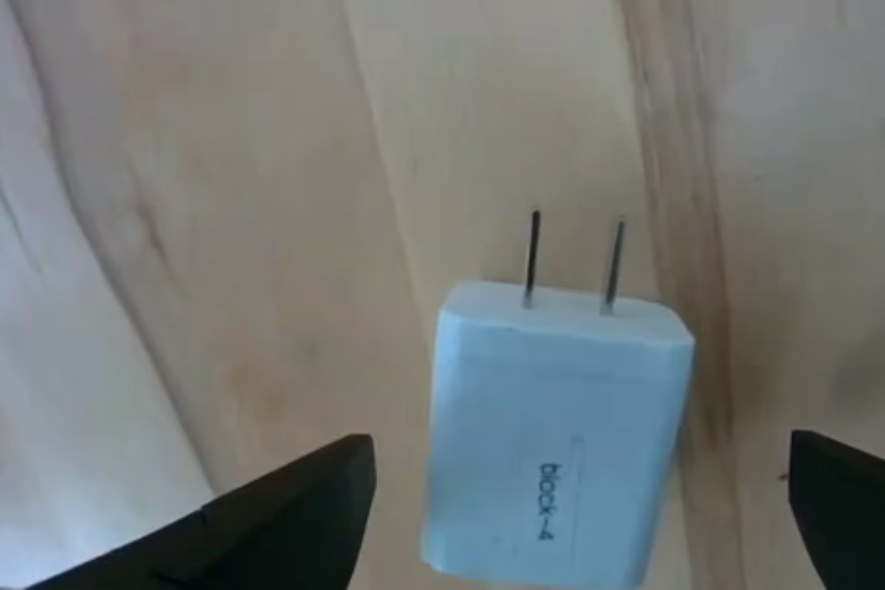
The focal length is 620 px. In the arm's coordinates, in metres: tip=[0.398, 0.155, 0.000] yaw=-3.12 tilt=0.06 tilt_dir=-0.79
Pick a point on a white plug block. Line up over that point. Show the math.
White plug block: at (556, 438)
Going straight down, the gripper lands at: (583, 455)
Gap right in the picture ≈ -0.005 m
Gap up in the picture ≈ 0.011 m
Picture right, in the arm's axes = (cos(yaw), sin(yaw)) = (cos(-3.12), sin(-3.12)) = (-1.000, -0.022)
Picture up, in the arm's axes = (-sin(yaw), cos(yaw)) = (0.022, -1.000)
Move = gap right × picture right + gap up × picture up = -0.005 × (-1.000, -0.022) + 0.011 × (0.022, -1.000) = (0.005, -0.011) m
Target = tip + move = (0.398, 0.155) + (0.005, -0.011) = (0.403, 0.144) m
Length of the move = √(0.005² + (-0.011)²) = 0.012 m
Lined up before the move (within 0.02 m)? 0.012 < 0.02, so yes
